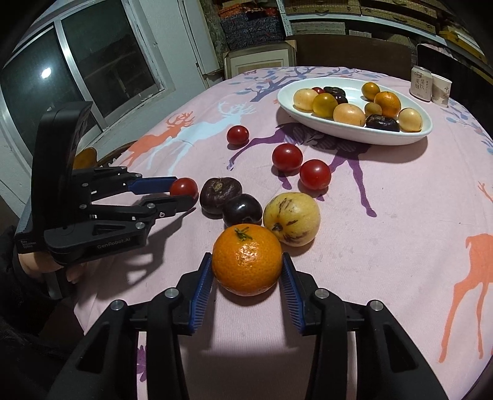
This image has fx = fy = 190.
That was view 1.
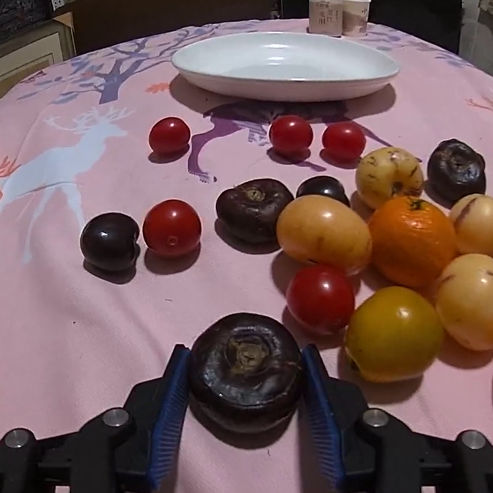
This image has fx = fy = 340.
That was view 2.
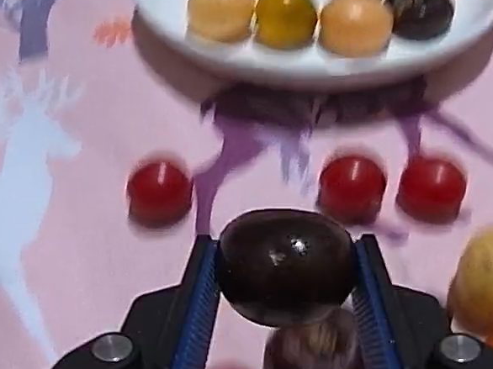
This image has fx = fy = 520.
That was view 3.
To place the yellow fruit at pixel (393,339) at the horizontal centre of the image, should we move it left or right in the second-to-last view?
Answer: Left.
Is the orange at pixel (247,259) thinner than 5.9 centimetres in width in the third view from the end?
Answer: Yes.
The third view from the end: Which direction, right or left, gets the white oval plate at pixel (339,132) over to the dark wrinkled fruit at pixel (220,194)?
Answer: Left.
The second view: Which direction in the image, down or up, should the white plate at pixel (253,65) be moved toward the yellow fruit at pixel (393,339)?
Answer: Down.
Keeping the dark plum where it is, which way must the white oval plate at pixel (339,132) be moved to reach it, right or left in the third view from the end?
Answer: Left.
